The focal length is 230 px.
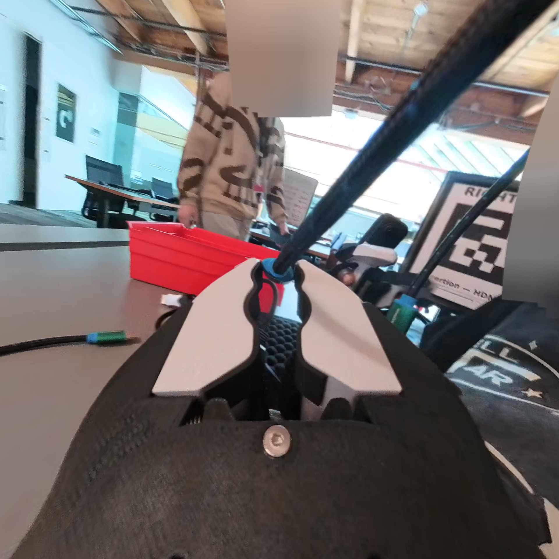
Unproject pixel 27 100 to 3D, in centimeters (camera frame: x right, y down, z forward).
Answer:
(-370.6, -263.7, 344.5)

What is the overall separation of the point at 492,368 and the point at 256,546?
258mm

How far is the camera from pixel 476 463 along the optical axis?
4.9 centimetres

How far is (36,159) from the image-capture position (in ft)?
12.022

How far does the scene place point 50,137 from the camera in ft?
12.149

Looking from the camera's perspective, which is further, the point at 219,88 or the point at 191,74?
the point at 191,74

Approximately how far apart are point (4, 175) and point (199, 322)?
5479 mm

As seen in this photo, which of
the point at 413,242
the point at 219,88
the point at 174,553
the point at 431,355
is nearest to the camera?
the point at 174,553

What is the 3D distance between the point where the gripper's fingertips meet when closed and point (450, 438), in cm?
10.9

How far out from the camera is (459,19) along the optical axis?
251.7 centimetres

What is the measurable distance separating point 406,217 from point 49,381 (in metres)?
5.637

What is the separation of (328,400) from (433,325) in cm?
35.3

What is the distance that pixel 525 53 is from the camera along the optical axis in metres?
2.654

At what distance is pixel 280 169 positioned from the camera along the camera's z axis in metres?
1.275

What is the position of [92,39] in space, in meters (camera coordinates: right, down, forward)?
(-3.139, -4.033, 3.936)

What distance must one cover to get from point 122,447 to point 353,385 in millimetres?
57

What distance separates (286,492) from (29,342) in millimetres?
287

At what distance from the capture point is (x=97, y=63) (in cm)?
413.8

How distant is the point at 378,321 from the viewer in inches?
3.32

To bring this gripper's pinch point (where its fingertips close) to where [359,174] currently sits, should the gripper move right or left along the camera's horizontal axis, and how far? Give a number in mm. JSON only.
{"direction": "right", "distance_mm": 20}

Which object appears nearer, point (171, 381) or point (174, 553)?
point (174, 553)

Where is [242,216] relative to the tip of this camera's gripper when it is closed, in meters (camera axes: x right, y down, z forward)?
(-0.176, -0.295, 0.985)

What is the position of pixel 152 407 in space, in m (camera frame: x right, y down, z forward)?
(-0.032, 0.032, 0.059)

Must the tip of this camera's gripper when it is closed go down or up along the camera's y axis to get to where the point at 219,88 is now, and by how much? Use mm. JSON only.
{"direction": "up", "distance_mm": 780}

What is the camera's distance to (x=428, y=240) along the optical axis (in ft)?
1.821

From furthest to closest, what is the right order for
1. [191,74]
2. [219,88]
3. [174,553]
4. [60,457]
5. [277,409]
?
[191,74]
[219,88]
[277,409]
[60,457]
[174,553]

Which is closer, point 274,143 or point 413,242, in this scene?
point 413,242
